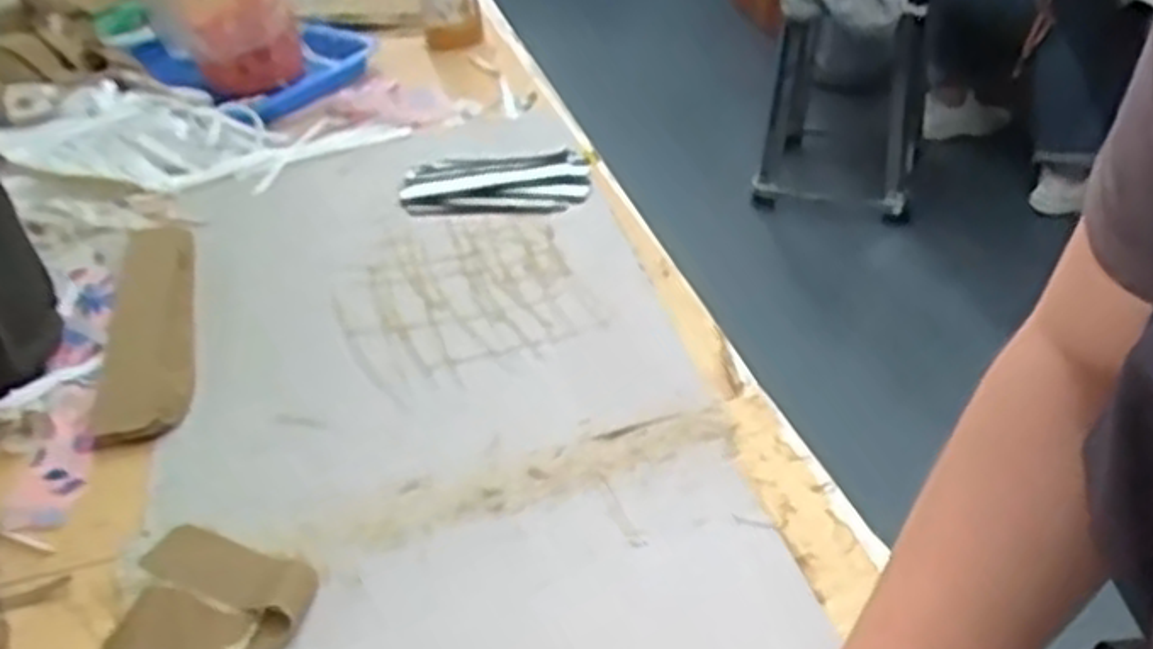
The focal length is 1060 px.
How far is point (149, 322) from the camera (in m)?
0.775
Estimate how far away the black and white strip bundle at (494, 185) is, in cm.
92.5
